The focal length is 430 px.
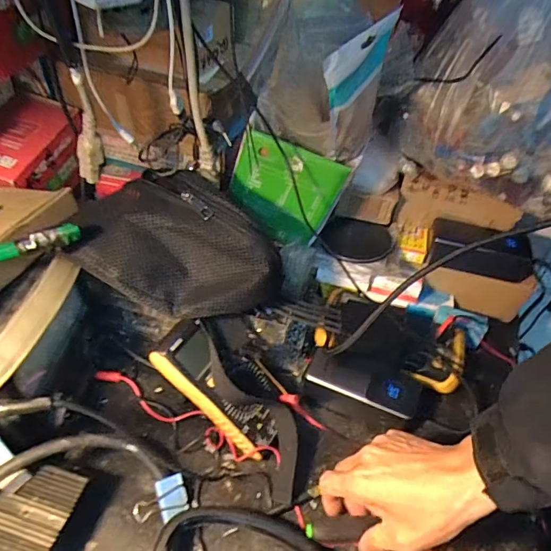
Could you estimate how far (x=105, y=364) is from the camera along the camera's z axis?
55.2 centimetres

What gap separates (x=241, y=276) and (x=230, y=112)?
320mm

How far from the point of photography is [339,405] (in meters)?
0.523

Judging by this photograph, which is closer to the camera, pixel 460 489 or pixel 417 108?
pixel 460 489

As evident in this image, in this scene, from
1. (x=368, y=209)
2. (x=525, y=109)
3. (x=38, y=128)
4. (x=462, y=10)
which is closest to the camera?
(x=525, y=109)

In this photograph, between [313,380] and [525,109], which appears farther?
[313,380]

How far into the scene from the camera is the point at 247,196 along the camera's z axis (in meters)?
0.526

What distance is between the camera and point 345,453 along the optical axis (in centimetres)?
48.5

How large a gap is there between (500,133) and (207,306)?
33.2 centimetres

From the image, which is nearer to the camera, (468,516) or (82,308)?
(468,516)

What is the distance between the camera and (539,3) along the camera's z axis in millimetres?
382

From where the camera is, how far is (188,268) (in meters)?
0.428

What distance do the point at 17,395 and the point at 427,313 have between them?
50.9 centimetres

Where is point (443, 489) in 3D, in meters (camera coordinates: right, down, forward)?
(0.135, 0.171, 0.342)

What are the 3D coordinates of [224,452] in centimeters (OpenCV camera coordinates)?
(-5.8, 20.1, 48.5)

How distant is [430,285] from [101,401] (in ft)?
1.559

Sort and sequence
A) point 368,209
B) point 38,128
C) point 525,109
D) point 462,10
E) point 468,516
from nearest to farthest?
point 468,516
point 525,109
point 462,10
point 38,128
point 368,209

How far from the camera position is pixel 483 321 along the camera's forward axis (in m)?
0.575

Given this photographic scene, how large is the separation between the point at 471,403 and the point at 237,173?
403mm

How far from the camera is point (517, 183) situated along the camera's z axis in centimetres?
43.8

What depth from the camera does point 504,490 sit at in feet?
1.030

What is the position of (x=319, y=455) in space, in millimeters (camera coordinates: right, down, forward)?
(51, 205, 486)

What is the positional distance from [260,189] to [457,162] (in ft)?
0.727
